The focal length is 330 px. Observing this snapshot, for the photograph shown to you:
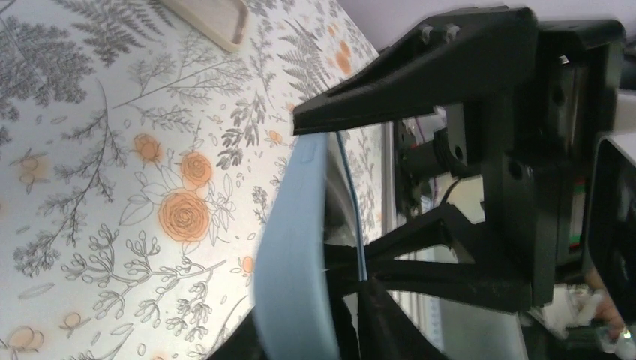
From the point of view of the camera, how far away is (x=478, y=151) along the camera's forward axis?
6.10 inches

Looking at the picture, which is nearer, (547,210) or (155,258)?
(547,210)

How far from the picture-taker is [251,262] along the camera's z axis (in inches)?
10.68

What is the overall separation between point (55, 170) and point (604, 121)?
0.261m

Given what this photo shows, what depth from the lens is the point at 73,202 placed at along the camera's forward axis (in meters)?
0.189

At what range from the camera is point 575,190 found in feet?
0.384

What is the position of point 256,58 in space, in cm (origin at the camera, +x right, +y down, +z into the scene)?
(-7.0, -13.4, 36.0)

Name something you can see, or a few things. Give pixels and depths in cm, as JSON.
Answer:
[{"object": "cream-coloured case", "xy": [205, 19], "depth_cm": 32.1}]

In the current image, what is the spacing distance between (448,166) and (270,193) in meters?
0.321

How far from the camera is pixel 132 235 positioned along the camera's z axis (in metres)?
0.208

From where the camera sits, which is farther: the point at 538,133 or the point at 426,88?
the point at 538,133

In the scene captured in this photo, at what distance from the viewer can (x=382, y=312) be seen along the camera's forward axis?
6.8 centimetres

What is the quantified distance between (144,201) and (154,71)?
4.28 inches

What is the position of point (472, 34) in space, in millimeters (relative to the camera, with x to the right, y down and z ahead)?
(45, -42, 94)

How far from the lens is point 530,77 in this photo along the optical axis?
9.6 cm

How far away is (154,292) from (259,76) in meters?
0.242

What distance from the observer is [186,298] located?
22.1cm

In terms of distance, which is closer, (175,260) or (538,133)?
(538,133)
